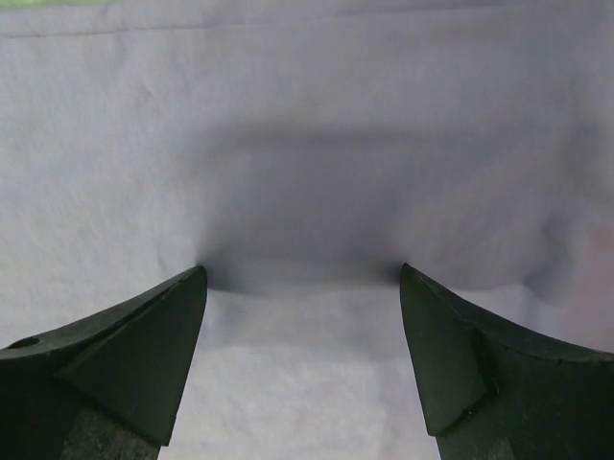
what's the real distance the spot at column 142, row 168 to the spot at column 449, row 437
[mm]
Roughly 125 millimetres in a straight line.
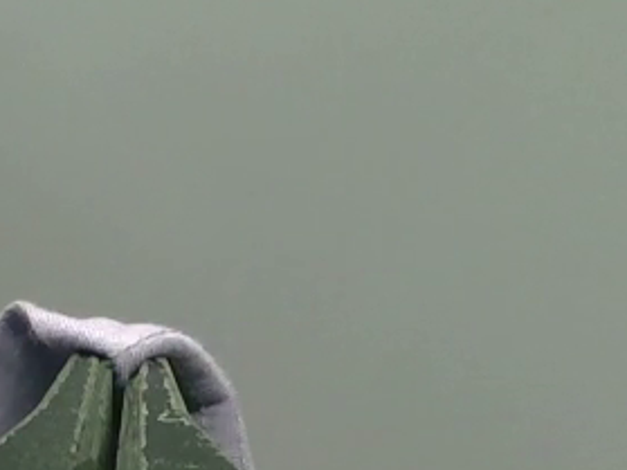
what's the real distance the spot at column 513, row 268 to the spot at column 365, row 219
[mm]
Roughly 116 millimetres in a straight line.
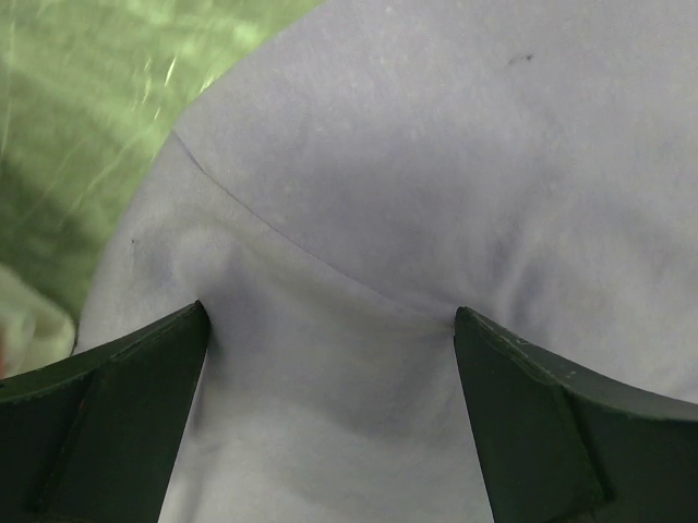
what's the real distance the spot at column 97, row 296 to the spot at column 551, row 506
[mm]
Roughly 148 millimetres in a straight line.
